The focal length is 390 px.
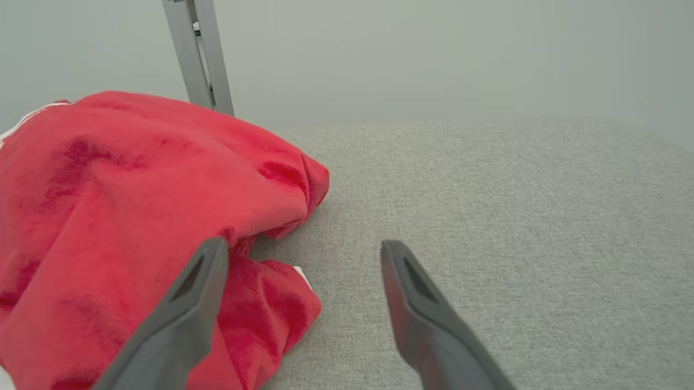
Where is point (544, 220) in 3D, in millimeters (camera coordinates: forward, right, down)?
(275, 128, 17)

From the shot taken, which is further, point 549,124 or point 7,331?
point 549,124

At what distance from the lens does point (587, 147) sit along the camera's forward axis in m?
0.372

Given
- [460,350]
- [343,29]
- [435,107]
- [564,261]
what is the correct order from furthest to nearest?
[435,107] > [343,29] > [564,261] > [460,350]

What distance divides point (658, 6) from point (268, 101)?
0.622 meters

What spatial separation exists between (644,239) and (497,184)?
0.093m

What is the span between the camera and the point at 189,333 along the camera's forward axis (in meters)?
0.074

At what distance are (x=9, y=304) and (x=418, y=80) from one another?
0.649 meters

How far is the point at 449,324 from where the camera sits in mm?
81

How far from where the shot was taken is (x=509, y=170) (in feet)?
1.085

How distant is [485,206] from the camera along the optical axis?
0.286 metres

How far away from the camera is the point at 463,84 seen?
0.701 meters

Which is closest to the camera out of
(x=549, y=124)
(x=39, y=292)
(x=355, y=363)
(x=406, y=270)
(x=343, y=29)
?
(x=406, y=270)

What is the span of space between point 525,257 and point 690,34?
2.239 ft

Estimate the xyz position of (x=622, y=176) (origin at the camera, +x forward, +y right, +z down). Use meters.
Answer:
(0.326, 0.208, -0.013)

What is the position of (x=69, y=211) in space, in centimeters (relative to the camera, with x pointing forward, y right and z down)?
(15.4, -12.0, 0.7)

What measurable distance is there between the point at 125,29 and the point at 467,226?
63.0 centimetres

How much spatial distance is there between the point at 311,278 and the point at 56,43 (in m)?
0.681

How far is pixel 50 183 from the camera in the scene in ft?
0.507

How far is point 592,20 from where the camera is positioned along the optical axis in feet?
2.169

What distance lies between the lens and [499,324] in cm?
20.4

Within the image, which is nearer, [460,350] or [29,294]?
[460,350]

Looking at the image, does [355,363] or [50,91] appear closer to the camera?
[355,363]
